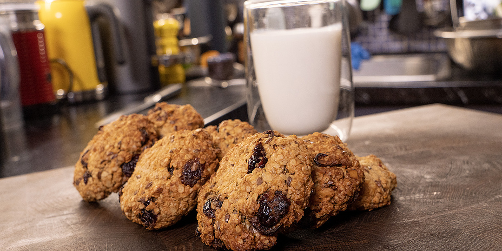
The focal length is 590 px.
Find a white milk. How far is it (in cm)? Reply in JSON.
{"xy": [298, 76], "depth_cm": 50.6}
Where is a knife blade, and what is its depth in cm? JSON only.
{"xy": [143, 105], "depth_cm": 72.6}
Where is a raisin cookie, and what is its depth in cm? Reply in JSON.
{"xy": [169, 179], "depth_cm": 42.2}
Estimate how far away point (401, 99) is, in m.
0.94
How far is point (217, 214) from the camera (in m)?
0.40
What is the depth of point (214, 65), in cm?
93.6
